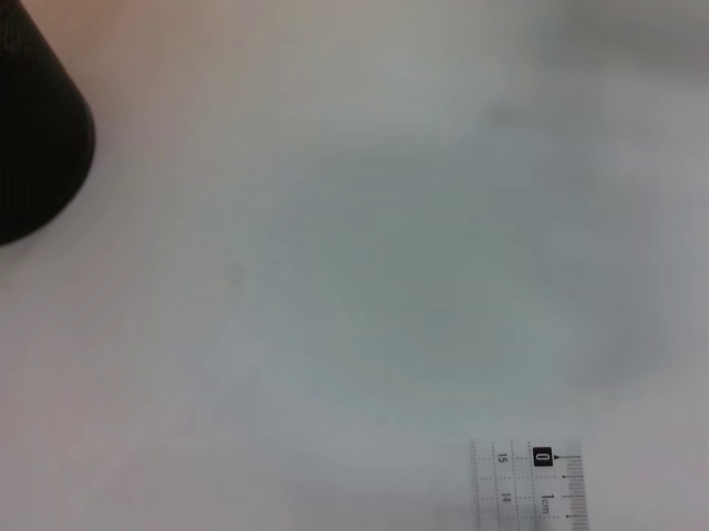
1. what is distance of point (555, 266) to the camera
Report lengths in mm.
227 millimetres.
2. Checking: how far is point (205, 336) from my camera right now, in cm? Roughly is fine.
22 centimetres.
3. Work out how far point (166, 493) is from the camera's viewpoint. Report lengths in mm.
205 millimetres.
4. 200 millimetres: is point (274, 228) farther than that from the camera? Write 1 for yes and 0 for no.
1
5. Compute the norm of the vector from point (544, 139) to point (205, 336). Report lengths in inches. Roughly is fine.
5 inches.
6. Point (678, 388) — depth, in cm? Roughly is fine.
21 centimetres.
